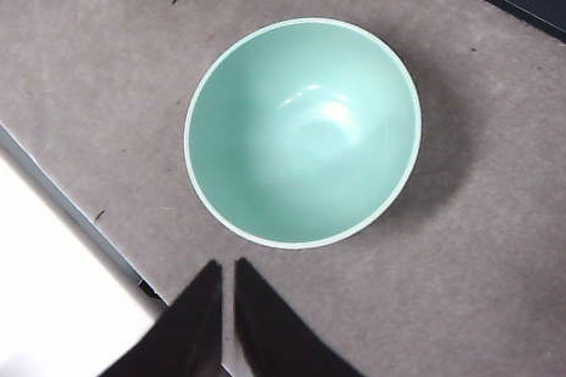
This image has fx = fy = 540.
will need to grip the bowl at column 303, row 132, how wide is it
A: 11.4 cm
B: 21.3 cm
A: 11.4 cm
